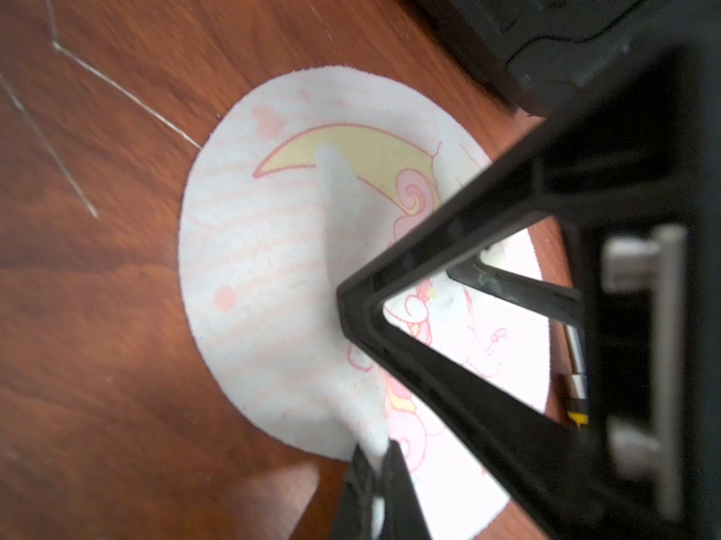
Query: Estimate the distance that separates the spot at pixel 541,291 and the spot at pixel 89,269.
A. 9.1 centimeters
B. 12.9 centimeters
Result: B
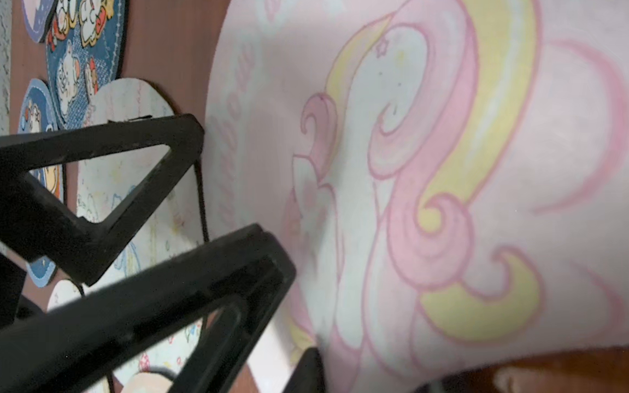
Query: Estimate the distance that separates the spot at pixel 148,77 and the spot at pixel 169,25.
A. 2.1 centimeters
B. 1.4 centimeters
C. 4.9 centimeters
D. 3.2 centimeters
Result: D
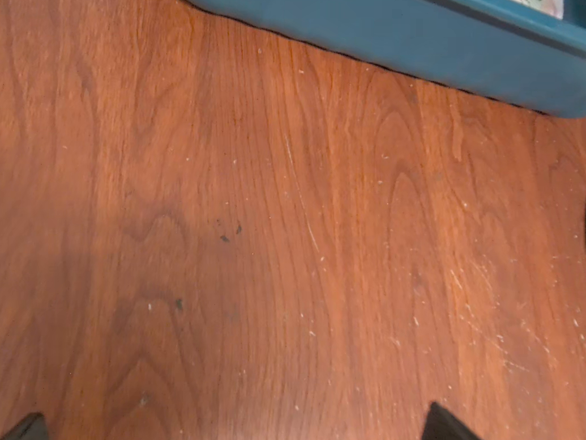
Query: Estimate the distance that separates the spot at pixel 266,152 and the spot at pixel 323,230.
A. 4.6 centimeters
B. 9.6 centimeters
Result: A
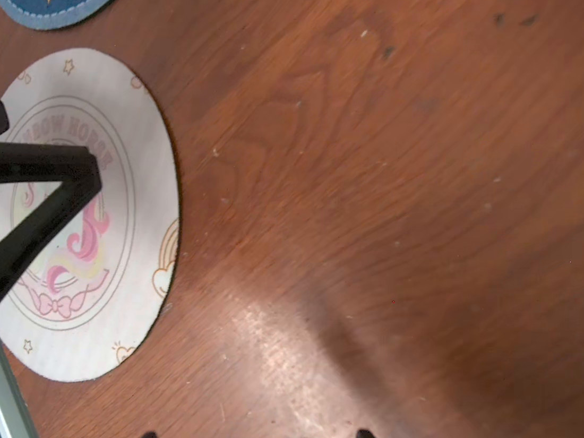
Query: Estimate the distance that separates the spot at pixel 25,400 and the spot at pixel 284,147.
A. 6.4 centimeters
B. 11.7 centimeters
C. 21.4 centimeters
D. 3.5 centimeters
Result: C
